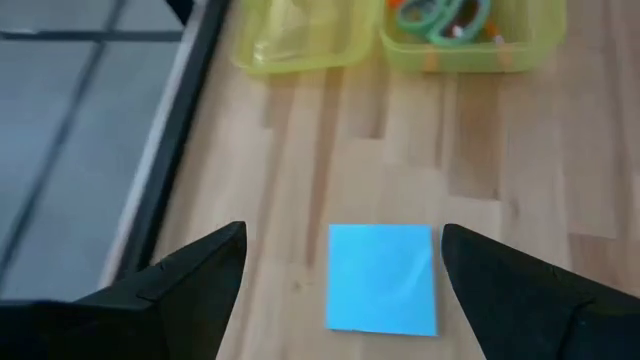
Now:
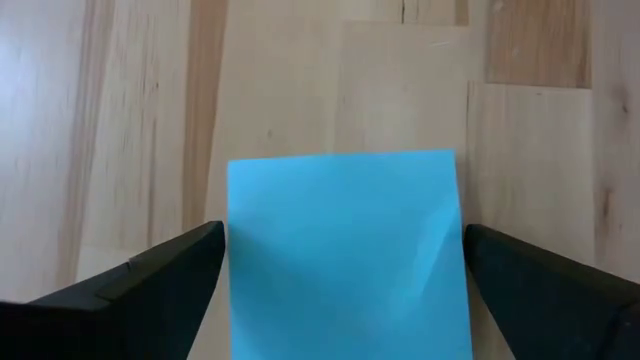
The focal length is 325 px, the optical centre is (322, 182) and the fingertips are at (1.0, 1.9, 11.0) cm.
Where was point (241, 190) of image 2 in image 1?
[336, 238]
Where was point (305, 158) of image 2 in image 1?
[364, 226]
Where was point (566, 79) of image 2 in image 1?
[488, 195]
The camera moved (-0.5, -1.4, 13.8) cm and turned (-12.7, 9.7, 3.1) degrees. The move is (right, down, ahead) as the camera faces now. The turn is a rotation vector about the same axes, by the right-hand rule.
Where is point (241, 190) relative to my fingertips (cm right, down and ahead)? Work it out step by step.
Same point in image 1: (336, 238)
Lens distortion: small
With the camera's turn undone = (336, 238) rotated by (12.7, -9.7, -3.1) degrees = (282, 166)
Disparity in x = 282 - 241 = 41 px
Pixels from centre = 282 - 322 = -40 px
Depth = (focal length * move right - pixels from centre * move ahead) / disparity = (325 * (-0.5) - (-40) * 13.8) / 41 = (-162.5 - (-552)) / 41 = 389.5 / 41 = 9.5 cm
Right of the camera = (x - centre x) * depth / focal length = (241 - 322) * 9.5 / 325 = -2.4 cm
Down from the camera = (y - centre y) * depth / focal length = (190 - 182) * 9.5 / 325 = 0.2 cm
Offset = (right, down, depth) - fingertips = (-2.4, 0.2, 9.5) - (1.0, 1.9, 11.0) = (-3.4, -1.7, -1.5) cm
Is that point where the fingertips would close? no
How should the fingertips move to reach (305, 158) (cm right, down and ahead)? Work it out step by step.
Same point in image 1: (364, 226)
Lens distortion: small
With the camera's turn undone = (364, 226) rotated by (12.7, -9.7, -3.1) degrees = (309, 153)
Disparity in y = 153 - 158 = -5 px, too small to triangulate
Depth ~ 10.2 cm
Right of the camera = (x - centre x) * depth / focal length = (305 - 322) * 10.2 / 325 = -0.5 cm
Down from the camera = (y - centre y) * depth / focal length = (158 - 182) * 10.2 / 325 = -0.8 cm
Offset = (right, down, depth) - fingertips = (-0.5, -0.8, 10.2) - (1.0, 1.9, 11.0) = (-1.5, -2.7, -0.8) cm
Is that point where the fingertips would close? no
